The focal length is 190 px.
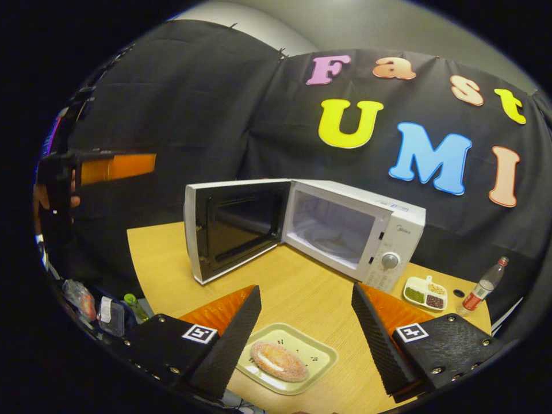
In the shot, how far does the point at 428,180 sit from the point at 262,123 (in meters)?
1.062

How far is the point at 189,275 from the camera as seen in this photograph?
375 millimetres

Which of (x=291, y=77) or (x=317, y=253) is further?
(x=291, y=77)

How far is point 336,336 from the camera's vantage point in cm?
25.2

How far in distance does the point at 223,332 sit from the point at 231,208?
329 millimetres

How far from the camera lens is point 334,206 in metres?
0.533

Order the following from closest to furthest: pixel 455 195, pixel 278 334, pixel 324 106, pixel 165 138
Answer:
pixel 278 334 → pixel 455 195 → pixel 324 106 → pixel 165 138

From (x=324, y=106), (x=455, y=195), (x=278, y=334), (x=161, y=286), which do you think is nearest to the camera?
(x=278, y=334)

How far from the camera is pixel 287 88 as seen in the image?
101.3 centimetres

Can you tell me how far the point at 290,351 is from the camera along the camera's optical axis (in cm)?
21.7

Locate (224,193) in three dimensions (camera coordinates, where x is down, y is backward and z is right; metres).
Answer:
(-0.030, -0.359, -0.103)

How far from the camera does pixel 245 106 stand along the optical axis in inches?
45.91

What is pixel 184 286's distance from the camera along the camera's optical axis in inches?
13.20

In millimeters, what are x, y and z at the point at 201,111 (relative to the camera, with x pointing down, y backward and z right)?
(-819, -1165, -602)

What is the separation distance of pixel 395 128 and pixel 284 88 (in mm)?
807

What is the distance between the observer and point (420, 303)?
307 mm

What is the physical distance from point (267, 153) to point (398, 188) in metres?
0.779

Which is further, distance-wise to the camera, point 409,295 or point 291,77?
point 291,77

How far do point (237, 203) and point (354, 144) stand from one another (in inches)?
26.35

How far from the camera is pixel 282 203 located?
573 millimetres

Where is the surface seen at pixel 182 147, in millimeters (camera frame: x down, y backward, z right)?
(-483, -1166, -695)

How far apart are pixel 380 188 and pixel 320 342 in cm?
72.3

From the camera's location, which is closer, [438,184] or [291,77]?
[438,184]
